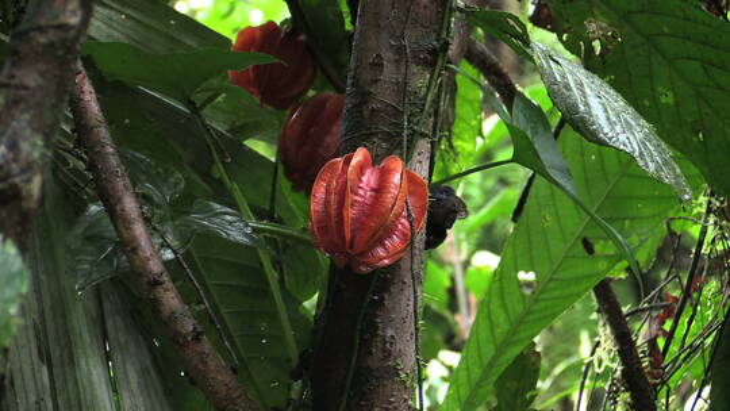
**Find out if the red fruit at pixel (365, 210) is farther than 40 cm from the camera
Options: Yes | No**
Yes

**Where along the depth axis is the green leaf at pixel (168, 66), counting from the camera?
Options: 214 cm | 99 cm | 466 cm | 45 cm**
99 cm

**Estimate the camera's range to the small twig at pixel (688, 279).
Options: 125 cm | 62 cm**
125 cm

**Depth reading at the spot at pixel (348, 350)?
Options: 41 cm | 135 cm | 90 cm | 61 cm**
90 cm

**In this image, which is closer: the spot at pixel (553, 260) or the spot at pixel (162, 70)?
Options: the spot at pixel (162, 70) | the spot at pixel (553, 260)**
the spot at pixel (162, 70)

